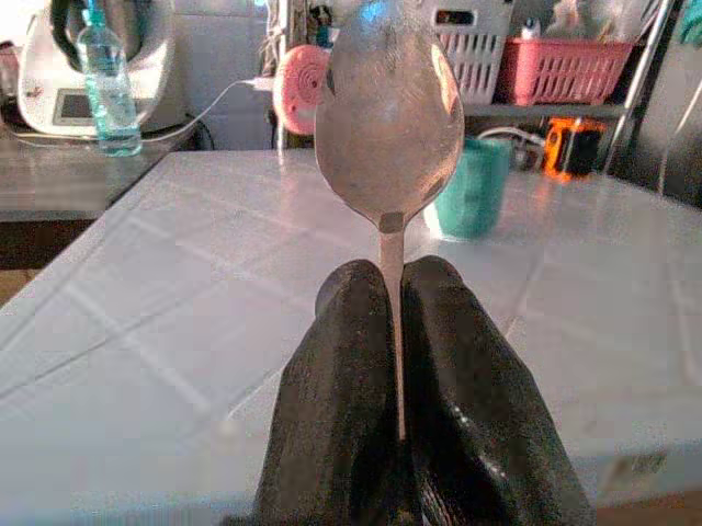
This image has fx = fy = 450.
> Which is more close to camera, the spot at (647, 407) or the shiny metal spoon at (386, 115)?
the shiny metal spoon at (386, 115)
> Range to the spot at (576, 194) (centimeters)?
approximately 62.7 cm
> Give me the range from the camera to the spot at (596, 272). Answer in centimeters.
approximately 39.5 cm
